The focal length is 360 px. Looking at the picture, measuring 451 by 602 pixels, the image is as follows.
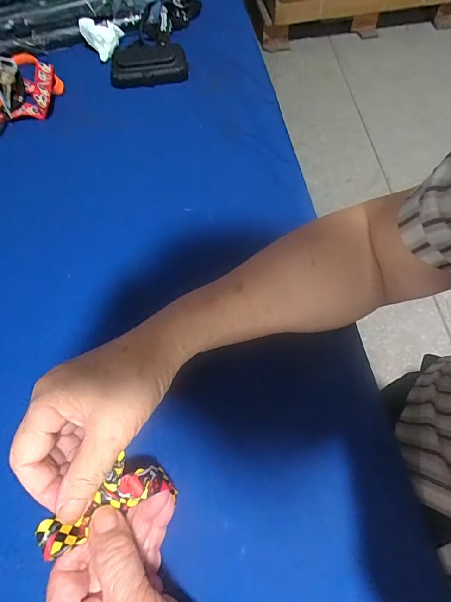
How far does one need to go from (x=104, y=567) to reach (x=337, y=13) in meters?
2.354

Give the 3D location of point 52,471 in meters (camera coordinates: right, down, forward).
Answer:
(-0.114, 0.112, 0.238)

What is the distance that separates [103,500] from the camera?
0.240 m

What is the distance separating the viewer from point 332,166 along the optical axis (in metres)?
1.434

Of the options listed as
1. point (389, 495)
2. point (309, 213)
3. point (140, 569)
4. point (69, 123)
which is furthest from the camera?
point (69, 123)

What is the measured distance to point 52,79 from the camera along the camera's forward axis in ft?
1.586

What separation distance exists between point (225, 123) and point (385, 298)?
1.023 ft

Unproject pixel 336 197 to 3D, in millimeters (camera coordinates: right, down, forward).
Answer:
(442, -408, 1414)

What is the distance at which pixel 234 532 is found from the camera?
0.921 ft

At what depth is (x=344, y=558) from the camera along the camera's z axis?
0.890 feet

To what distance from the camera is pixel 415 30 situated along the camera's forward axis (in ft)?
6.991

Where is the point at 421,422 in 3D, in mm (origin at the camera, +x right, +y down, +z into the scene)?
(185, 114, 337)

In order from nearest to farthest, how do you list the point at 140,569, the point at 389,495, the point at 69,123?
the point at 140,569 → the point at 389,495 → the point at 69,123

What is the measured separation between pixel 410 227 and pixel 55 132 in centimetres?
46.0

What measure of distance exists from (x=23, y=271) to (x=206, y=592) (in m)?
0.354

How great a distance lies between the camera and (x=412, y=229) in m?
0.275

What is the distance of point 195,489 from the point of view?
293 millimetres

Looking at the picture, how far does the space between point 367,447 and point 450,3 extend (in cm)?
252.6

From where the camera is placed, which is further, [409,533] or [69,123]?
[69,123]

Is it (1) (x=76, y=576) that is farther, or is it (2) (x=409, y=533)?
(2) (x=409, y=533)

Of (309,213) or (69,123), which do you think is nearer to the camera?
(309,213)

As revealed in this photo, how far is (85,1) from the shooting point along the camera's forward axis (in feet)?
1.712

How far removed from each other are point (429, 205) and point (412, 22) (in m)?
2.597
